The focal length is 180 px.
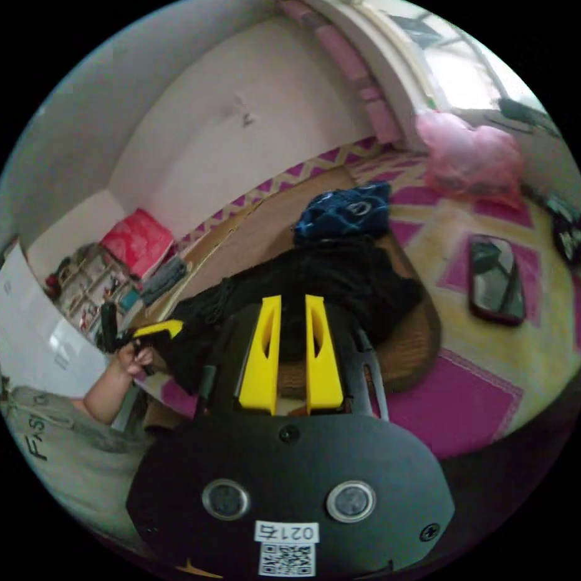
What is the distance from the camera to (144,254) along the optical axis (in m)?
2.378

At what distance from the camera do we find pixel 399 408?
0.156 m

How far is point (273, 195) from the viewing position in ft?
6.386

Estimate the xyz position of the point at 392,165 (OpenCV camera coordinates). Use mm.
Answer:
(660, -826, 880)

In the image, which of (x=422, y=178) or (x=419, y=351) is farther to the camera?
(x=422, y=178)

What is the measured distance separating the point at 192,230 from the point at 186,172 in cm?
99.2

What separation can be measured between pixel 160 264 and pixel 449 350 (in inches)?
137.50

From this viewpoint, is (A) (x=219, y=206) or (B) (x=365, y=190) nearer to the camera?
(B) (x=365, y=190)

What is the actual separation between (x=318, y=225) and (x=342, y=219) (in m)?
0.075

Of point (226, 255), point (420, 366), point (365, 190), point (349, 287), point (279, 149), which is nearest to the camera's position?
point (420, 366)

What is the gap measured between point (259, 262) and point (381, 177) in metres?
0.776

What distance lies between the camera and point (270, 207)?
1.385m

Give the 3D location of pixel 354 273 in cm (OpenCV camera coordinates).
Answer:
(11.2, -3.1, 29.9)

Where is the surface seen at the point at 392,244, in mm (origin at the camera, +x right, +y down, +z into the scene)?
(226, -104, 349)

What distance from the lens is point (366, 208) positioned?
436 millimetres

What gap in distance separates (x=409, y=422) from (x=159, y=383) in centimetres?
64.5

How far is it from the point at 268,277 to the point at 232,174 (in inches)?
87.55

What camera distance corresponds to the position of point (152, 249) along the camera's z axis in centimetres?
249.2

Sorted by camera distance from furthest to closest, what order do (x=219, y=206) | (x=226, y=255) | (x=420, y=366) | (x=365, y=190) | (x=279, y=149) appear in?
(x=219, y=206), (x=279, y=149), (x=226, y=255), (x=365, y=190), (x=420, y=366)

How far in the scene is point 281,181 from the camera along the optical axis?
1.934 meters

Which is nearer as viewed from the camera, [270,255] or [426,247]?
[426,247]

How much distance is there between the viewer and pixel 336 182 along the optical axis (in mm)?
1060

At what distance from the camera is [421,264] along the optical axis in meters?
0.280
